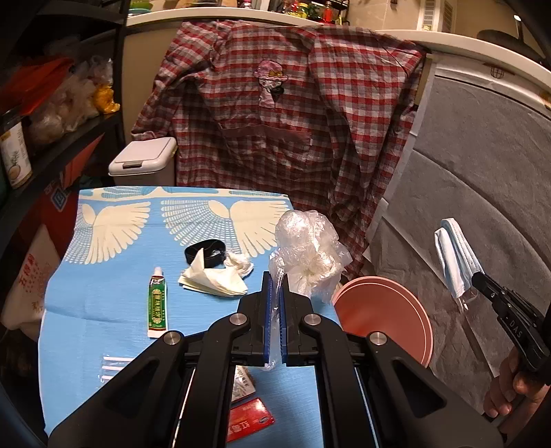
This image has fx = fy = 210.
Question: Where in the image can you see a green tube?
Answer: (157, 303)

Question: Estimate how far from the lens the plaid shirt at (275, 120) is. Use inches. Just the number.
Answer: 22.9

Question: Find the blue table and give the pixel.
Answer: (103, 303)

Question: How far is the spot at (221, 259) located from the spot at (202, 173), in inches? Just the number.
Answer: 21.2

